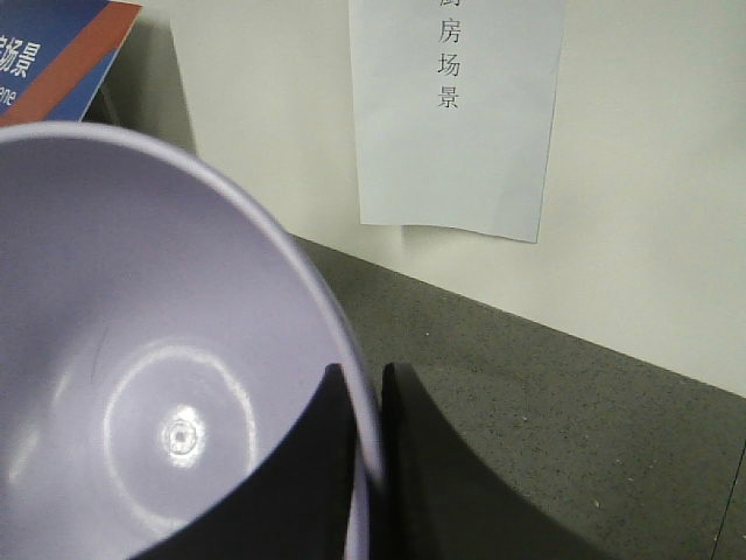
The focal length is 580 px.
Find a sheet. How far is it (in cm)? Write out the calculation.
Location: (455, 111)
Edges: (354, 121), (551, 121)
Apparent size = 551 - 354 = 197 px
Real size: about 21.1 cm
Depth = focal length * real size / apparent size = 580 * 21.1 / 197 = 62.1 cm
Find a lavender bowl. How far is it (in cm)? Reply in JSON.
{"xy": [141, 386], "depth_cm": 16.1}
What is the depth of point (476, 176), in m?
0.617
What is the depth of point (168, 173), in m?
0.122
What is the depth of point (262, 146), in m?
0.842
